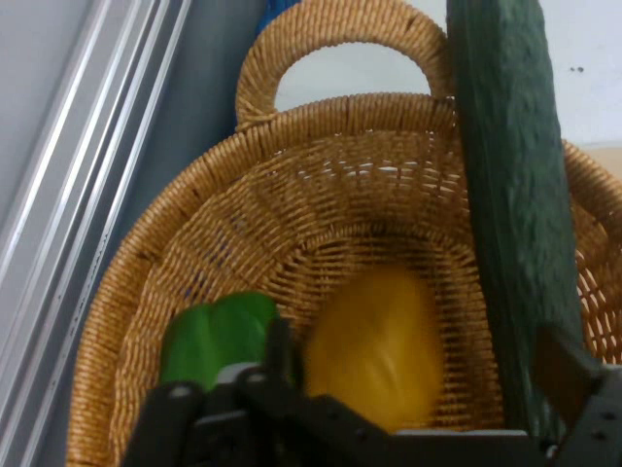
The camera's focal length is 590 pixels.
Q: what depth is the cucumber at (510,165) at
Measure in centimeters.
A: It's roughly 22 centimeters from the lens.
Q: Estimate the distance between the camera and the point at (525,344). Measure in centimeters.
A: 22 centimeters.
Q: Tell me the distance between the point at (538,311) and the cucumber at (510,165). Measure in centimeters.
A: 6 centimeters
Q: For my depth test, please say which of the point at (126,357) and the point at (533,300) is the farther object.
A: The point at (126,357), I'd say.
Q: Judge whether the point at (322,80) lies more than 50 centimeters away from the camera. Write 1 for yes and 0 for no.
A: 0
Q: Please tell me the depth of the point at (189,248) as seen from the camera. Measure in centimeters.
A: Looks like 31 centimeters.
